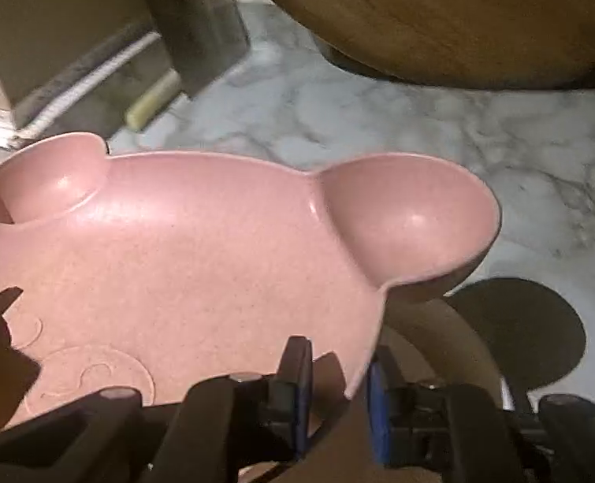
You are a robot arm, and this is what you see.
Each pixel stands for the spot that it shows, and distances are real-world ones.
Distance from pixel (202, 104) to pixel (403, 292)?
My estimate is 39.7 cm.
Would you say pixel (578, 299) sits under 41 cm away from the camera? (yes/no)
Yes.
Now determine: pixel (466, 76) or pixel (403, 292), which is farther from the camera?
Pixel (466, 76), it's more distant.
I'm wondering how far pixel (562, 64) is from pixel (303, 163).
21.6 cm
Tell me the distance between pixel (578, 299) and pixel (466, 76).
That's roughly 22.0 cm.
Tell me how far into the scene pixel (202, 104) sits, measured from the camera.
The depth is 50.9 cm.
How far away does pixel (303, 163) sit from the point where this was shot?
I'd say 42.3 cm.
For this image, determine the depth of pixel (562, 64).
I'd say 40.7 cm.
